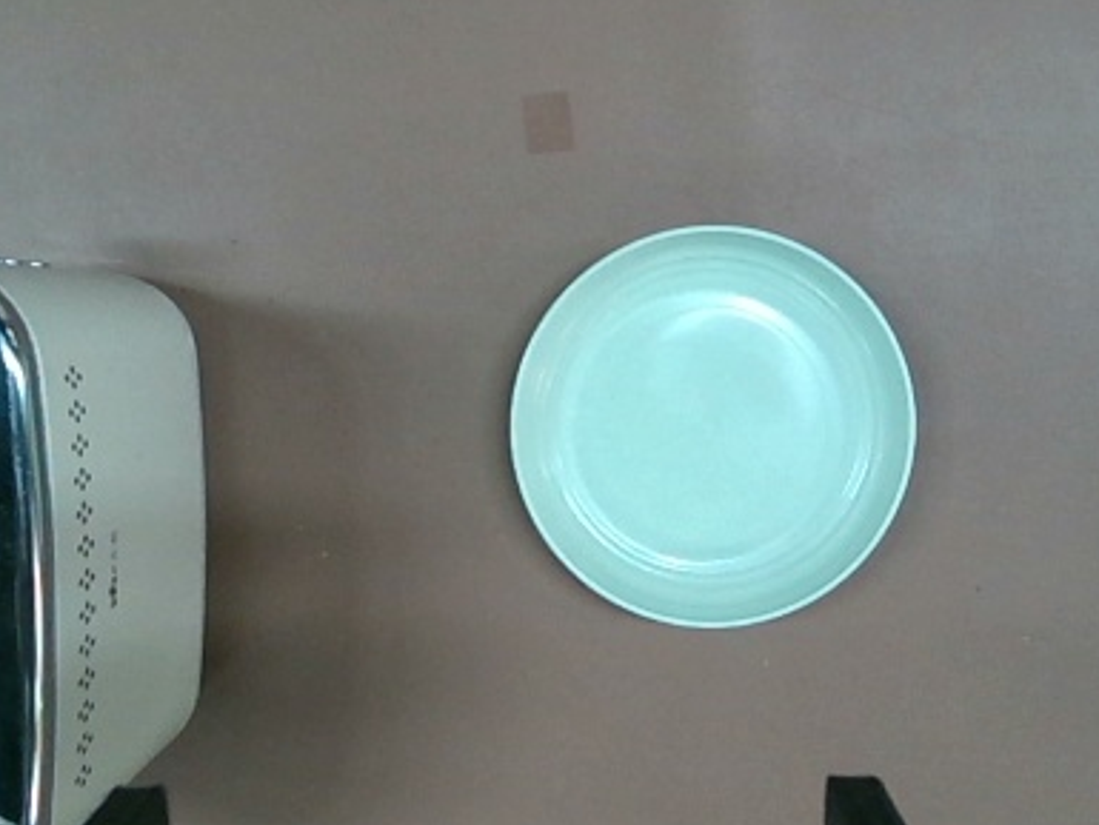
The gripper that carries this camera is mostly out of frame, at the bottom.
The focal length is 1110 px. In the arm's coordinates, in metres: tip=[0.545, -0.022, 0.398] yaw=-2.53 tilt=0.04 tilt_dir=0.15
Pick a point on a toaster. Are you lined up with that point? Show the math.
Toaster: pixel (84, 518)
Spot straight below the gripper: (582, 457)
Error right in the picture ≈ -0.188 m
Error up in the picture ≈ -0.002 m
Picture right, in the arm's axes = (cos(yaw), sin(yaw)) = (cos(-2.53), sin(-2.53)) = (-0.819, -0.574)
Picture up, in the arm's axes = (-sin(yaw), cos(yaw)) = (0.574, -0.819)
Move = error right × picture right + error up × picture up = -0.188 × (-0.819, -0.574) + (-0.002) × (0.574, -0.819) = (0.153, 0.110) m
New position = tip + move = (0.545, -0.022) + (0.153, 0.110) = (0.698, 0.088) m
Distance to move = √(0.153² + 0.110²) = 0.188 m
Lined up (within 0.02 m)? 0.188 ≥ 0.02, so no
